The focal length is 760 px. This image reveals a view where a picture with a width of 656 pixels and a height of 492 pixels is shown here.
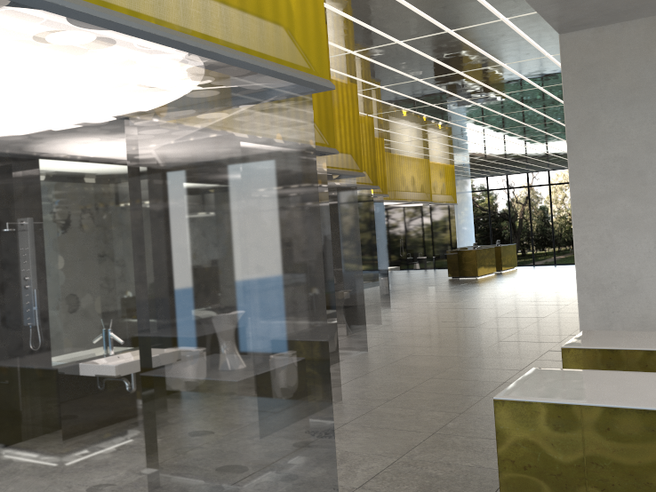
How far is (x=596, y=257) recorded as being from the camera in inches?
479

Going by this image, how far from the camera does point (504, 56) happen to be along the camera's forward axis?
1593cm

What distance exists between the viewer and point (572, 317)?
73.5 feet

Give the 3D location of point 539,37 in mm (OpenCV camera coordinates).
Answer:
(3669, -3738, 14663)

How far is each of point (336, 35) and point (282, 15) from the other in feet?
22.8

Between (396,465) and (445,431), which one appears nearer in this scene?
(396,465)

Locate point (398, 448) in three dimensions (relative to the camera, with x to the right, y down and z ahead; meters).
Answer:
(0.78, 2.40, 9.43)

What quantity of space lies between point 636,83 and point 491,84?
7249mm

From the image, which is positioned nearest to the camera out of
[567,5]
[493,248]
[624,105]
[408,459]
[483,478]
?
[483,478]

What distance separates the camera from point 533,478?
21.6 feet

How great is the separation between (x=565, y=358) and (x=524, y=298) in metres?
19.7

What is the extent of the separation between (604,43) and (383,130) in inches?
535

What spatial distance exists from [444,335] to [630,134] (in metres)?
8.64

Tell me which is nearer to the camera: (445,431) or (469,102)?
(445,431)

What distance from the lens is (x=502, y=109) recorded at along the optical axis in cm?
2314

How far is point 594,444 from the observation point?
639cm

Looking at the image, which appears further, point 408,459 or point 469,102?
point 469,102

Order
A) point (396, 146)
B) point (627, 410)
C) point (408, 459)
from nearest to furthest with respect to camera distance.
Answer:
point (627, 410) < point (408, 459) < point (396, 146)

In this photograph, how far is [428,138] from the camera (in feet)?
94.3

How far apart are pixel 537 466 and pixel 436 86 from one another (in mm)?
13345

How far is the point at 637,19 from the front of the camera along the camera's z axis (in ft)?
38.8

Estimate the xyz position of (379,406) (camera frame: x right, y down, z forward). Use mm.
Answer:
(698, 2385, 11732)

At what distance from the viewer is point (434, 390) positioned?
12.8 metres
